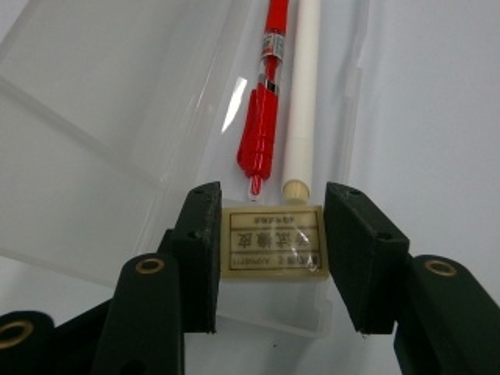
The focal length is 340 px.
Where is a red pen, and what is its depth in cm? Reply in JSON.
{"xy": [257, 146], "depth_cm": 15.5}
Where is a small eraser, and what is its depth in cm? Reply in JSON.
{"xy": [272, 235], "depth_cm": 10.1}
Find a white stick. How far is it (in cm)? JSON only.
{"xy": [297, 163], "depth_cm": 14.6}
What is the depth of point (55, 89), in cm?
19.8
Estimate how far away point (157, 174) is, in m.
0.167
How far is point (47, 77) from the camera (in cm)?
20.3
